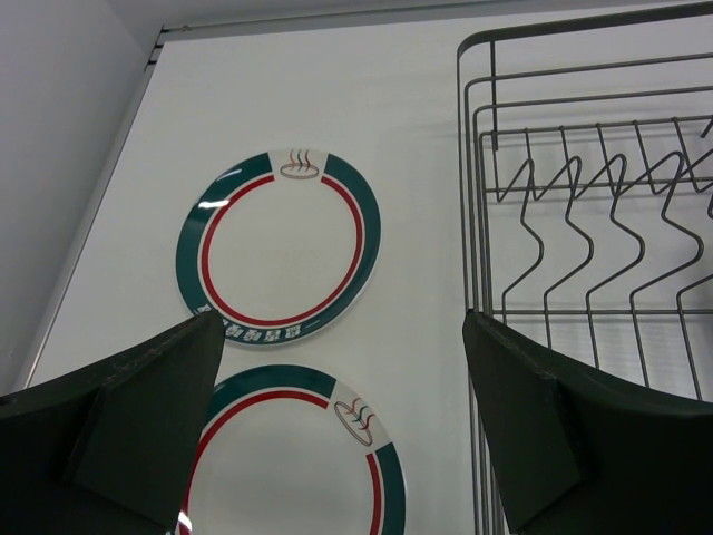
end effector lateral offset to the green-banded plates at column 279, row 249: Left 6.9 centimeters.
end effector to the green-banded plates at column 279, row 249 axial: 19.8 centimeters.
